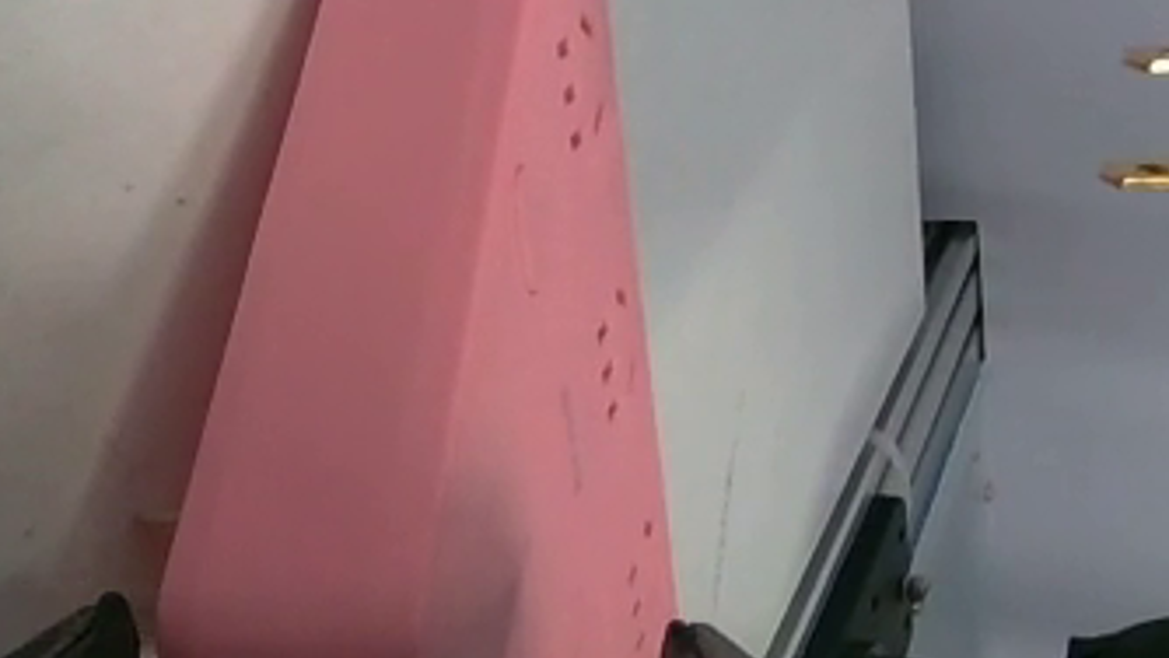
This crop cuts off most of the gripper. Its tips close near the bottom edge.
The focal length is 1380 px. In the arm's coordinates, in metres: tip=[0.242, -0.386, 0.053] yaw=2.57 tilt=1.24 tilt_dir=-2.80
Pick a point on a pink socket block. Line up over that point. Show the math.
Pink socket block: pixel (421, 568)
Where the gripper would land: (395, 644)
Error right in the picture ≈ -0.006 m
Error up in the picture ≈ 0.009 m
Picture right, in the arm's axes = (cos(yaw), sin(yaw)) = (cos(2.57), sin(2.57)) = (-0.841, 0.541)
Picture up, in the arm's axes = (-sin(yaw), cos(yaw)) = (-0.541, -0.841)
Move = error right × picture right + error up × picture up = -0.006 × (-0.841, 0.541) + 0.009 × (-0.541, -0.841) = (0.000, -0.011) m
New position = tip + move = (0.242, -0.386) + (0.000, -0.011) = (0.242, -0.397) m
Length of the move = √(0.000² + (-0.011)²) = 0.011 m
Lined up before the move (within 0.02 m)? 0.011 < 0.02, so yes
